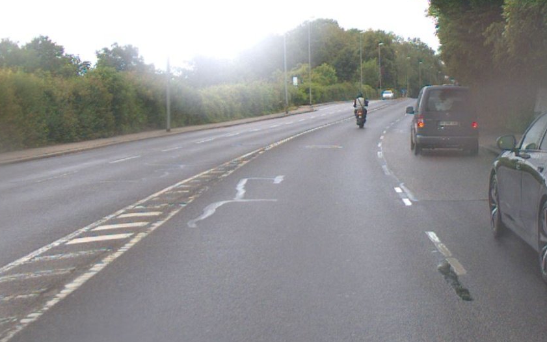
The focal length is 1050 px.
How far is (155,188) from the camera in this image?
17.3 meters

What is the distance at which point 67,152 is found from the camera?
33565 millimetres

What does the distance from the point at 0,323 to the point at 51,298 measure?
819 millimetres

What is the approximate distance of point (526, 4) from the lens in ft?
94.7

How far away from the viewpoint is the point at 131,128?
49.1m

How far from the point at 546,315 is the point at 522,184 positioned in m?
0.90

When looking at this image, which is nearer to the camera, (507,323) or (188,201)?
(507,323)

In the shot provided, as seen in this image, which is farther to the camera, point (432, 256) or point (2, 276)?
point (432, 256)

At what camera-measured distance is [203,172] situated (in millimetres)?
20420

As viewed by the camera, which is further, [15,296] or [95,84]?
[95,84]

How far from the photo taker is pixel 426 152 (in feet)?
89.9

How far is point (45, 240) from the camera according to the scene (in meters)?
11.4

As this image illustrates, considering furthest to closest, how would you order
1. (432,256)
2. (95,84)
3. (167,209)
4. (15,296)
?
(95,84) > (167,209) > (432,256) > (15,296)

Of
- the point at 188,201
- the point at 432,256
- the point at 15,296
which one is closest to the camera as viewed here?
the point at 15,296

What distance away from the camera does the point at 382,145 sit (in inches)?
1233

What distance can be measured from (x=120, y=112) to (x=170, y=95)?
436cm

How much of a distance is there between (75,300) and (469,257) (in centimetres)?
377

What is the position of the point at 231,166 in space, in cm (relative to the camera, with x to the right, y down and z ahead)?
(-88, -10, 2251)

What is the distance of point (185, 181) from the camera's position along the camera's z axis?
18.7 m

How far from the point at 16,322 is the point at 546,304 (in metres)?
3.69

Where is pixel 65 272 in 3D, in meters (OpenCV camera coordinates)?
(-1.80, 0.83, 9.50)

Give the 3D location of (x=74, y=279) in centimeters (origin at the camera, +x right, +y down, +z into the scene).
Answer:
(-163, 85, 902)

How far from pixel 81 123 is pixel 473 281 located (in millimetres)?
34608
